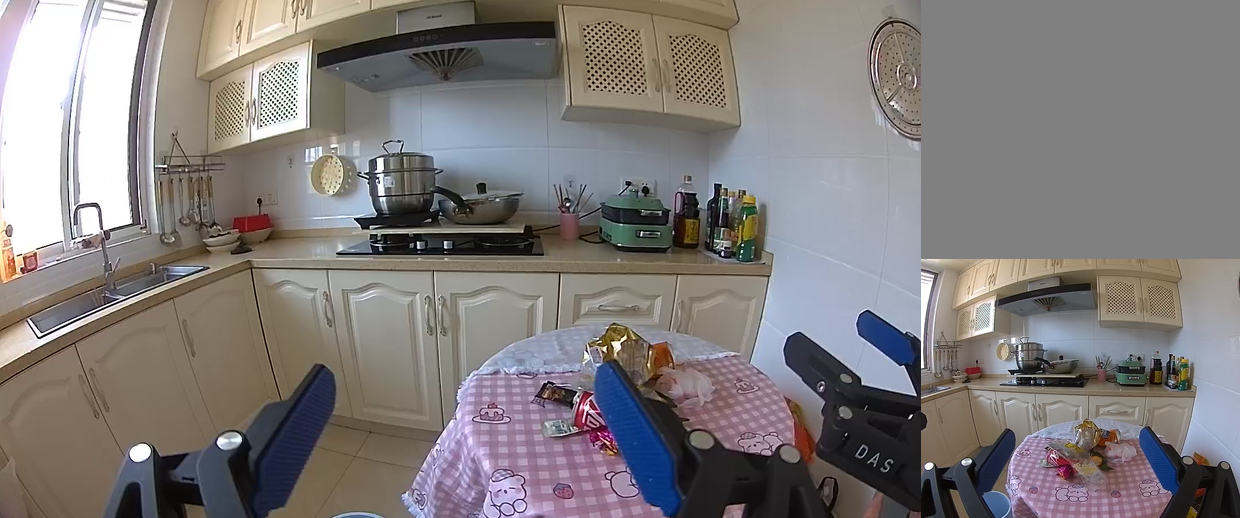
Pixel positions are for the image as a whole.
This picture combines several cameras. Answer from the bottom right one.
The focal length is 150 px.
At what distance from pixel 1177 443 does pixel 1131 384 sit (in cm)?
64.6

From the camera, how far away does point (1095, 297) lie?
1248 millimetres

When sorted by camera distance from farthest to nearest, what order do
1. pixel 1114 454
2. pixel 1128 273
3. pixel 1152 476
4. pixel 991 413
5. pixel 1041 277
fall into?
pixel 991 413 → pixel 1041 277 → pixel 1128 273 → pixel 1114 454 → pixel 1152 476

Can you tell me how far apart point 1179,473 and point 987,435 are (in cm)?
171.7

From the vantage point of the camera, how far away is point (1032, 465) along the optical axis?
1.351ft

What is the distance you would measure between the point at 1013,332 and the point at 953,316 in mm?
969

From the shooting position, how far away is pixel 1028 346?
52.57 inches

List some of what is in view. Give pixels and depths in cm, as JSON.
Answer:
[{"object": "trash", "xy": [1085, 453], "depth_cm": 38.4}]

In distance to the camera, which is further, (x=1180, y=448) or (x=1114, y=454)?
(x=1180, y=448)

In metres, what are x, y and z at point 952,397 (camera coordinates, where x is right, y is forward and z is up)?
(-1.187, 1.062, -0.092)

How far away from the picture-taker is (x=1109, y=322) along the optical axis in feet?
4.080

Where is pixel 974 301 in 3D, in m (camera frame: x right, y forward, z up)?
(-1.294, 1.335, 1.055)

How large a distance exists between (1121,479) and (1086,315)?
1.540m

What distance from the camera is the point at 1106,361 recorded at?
155.1 centimetres

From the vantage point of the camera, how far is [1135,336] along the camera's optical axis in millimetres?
1466

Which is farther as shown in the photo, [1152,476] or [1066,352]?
[1066,352]

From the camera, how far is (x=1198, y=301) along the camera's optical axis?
741 mm

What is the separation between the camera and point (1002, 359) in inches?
68.37
